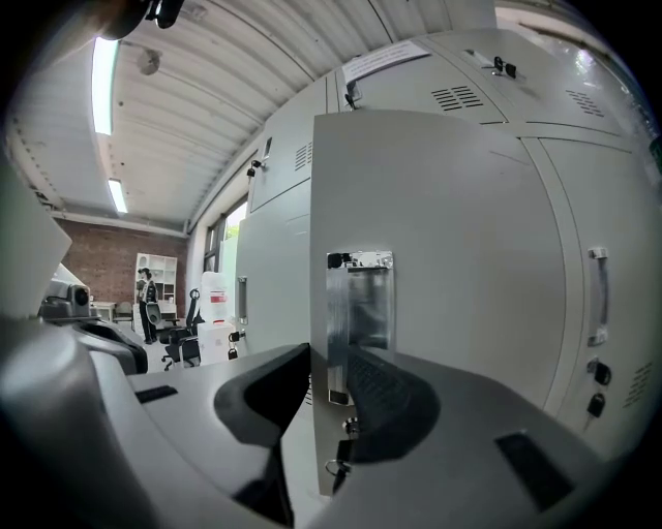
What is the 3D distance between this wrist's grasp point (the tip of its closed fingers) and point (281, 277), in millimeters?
175

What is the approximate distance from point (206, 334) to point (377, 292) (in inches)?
59.76

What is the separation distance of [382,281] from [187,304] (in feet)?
15.124

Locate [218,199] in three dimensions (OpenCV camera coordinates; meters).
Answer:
(-1.802, -1.062, 2.092)

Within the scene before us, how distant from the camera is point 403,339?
0.326 feet

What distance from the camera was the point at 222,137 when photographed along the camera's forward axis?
1.322 m

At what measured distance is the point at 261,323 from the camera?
0.281 metres

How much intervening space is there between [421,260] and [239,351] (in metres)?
0.383

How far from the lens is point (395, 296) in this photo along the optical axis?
0.102 m

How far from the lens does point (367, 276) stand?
0.105 metres

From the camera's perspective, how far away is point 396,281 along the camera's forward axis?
0.337 ft

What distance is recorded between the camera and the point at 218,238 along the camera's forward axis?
2510 millimetres

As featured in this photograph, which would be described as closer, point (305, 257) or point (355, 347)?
point (355, 347)

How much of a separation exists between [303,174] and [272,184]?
0.355ft

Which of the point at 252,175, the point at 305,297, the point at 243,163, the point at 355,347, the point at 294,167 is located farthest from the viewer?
the point at 243,163

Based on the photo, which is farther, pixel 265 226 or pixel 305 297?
pixel 265 226

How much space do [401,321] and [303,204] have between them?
0.240m

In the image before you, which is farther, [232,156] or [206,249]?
[206,249]

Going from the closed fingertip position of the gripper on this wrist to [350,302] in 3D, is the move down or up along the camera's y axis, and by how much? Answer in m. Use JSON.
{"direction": "up", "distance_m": 0.028}

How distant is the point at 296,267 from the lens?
0.796 feet

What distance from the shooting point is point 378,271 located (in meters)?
0.104

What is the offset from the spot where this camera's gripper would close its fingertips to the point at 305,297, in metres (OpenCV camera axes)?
(-0.030, -0.007, 0.118)

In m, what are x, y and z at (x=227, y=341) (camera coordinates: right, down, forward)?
(-0.924, 0.677, 1.163)

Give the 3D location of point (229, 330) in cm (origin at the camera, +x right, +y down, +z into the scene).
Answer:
(-90.8, 57.7, 119.6)

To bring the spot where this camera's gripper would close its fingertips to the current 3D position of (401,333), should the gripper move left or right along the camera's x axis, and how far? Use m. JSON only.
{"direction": "right", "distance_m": 0.057}

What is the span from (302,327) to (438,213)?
0.220m

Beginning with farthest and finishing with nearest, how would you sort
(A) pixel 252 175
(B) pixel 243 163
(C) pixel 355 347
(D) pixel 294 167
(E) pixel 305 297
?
(B) pixel 243 163
(A) pixel 252 175
(D) pixel 294 167
(E) pixel 305 297
(C) pixel 355 347
